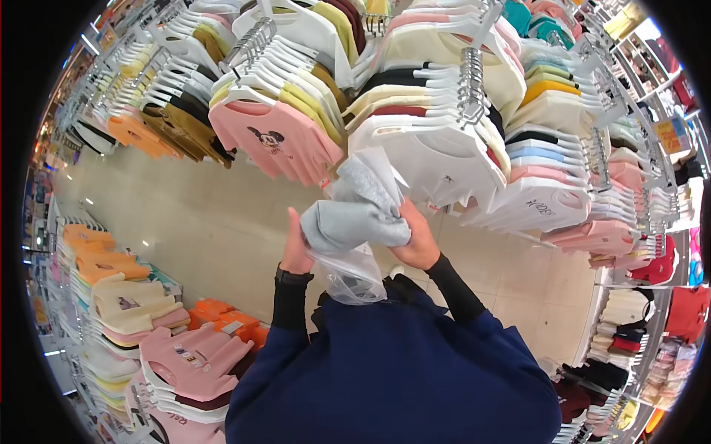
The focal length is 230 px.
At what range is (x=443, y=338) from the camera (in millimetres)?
323

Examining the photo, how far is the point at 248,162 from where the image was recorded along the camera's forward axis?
1.555 meters

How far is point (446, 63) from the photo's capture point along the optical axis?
18.79 inches

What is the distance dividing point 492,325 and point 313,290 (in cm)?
56.8

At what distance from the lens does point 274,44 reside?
444 millimetres

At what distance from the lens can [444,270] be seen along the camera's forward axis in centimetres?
39.1

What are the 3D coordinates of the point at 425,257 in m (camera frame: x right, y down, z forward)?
(0.085, 0.044, 0.356)

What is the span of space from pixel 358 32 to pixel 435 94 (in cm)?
37.3

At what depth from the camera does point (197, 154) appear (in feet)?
3.137

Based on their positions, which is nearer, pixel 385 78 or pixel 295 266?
pixel 295 266

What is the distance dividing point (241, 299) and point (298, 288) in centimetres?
171.1

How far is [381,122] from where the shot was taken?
19.86 inches

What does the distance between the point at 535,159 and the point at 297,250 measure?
0.684m

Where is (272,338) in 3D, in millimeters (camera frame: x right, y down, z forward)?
(-209, 229, 406)

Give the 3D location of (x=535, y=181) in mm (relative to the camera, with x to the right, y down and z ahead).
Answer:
(463, -139, 514)

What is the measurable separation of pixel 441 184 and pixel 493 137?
0.867ft

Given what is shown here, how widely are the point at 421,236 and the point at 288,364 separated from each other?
0.300 metres

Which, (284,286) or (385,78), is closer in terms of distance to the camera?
(284,286)

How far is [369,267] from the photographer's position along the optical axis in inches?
18.08

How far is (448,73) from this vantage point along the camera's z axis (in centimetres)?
45.6
